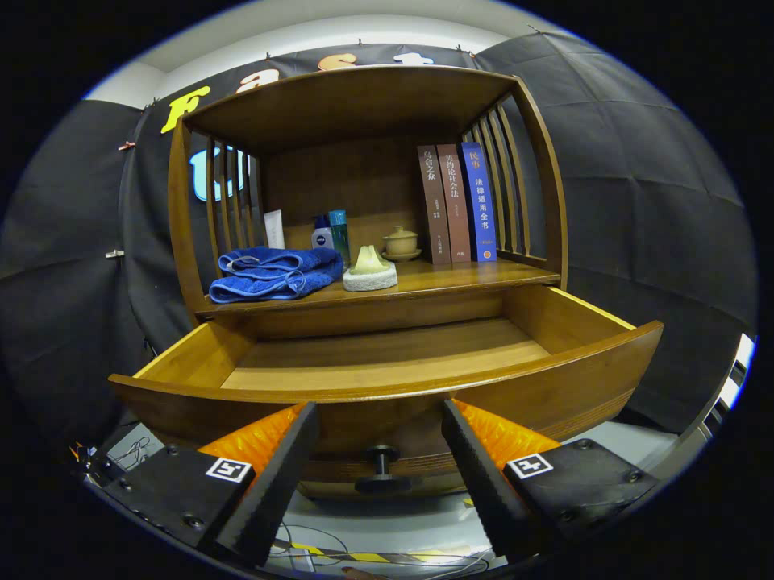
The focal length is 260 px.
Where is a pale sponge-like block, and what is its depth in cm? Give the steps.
Position in the image: (369, 272)
Endpoints: (351, 268), (395, 268)
Apparent size = 395 - 351 = 44 px
Real size ≈ 5.9 cm
Depth = focal length · real size / apparent size = 260 · 5.9 / 44 = 34.9 cm
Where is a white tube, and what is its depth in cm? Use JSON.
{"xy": [274, 229], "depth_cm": 53.7}
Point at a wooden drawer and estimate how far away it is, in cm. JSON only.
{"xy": [389, 355], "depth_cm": 37.2}
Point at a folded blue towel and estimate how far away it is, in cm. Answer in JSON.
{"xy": [276, 272], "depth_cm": 35.6}
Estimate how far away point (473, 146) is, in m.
0.391
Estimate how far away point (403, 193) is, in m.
0.586
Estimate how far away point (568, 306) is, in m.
0.264
